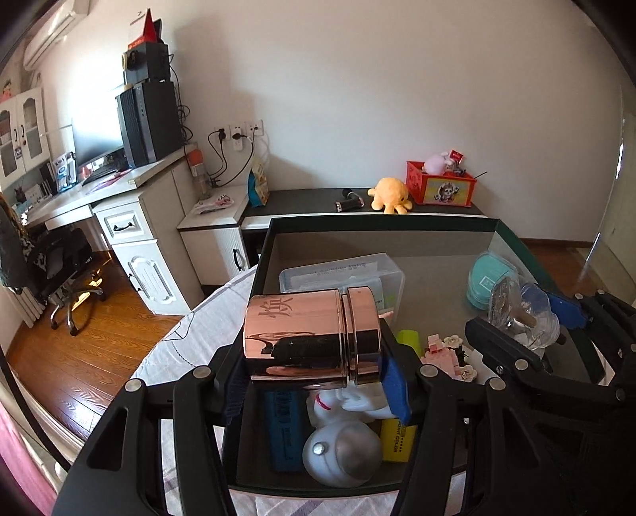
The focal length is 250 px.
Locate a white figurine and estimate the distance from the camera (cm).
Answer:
(342, 449), 9.5 cm

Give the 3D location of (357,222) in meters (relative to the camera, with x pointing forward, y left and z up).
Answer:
(0.249, -0.047, 0.040)

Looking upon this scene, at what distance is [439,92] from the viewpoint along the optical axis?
90.0 centimetres

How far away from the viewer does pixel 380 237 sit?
257 millimetres

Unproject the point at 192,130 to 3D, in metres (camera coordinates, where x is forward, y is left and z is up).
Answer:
(1.025, 0.619, 0.677)

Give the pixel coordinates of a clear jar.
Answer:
[525,314]

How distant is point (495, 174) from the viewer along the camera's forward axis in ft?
3.744

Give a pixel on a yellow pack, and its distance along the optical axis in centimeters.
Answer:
(398, 441), 11.4 centimeters

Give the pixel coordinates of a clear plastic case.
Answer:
(342, 274)

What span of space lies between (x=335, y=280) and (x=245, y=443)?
119 millimetres

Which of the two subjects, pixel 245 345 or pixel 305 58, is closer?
pixel 245 345

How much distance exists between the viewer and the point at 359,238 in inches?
10.13

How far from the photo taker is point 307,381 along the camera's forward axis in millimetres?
94

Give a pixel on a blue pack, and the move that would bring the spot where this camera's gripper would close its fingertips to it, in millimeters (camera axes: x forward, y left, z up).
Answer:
[283,429], offset (-12, 16, -64)

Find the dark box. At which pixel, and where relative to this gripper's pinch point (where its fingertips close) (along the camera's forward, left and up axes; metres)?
[382,222], offset (0.118, -0.074, 0.075)

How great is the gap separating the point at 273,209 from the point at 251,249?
0.201 meters

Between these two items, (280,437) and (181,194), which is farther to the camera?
(181,194)

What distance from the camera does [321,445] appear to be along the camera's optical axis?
0.316 feet

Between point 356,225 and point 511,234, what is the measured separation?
0.190 metres

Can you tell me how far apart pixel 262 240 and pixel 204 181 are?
0.468 meters

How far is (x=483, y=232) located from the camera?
24.9 cm

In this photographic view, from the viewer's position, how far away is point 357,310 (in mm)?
102

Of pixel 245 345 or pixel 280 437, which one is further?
pixel 280 437
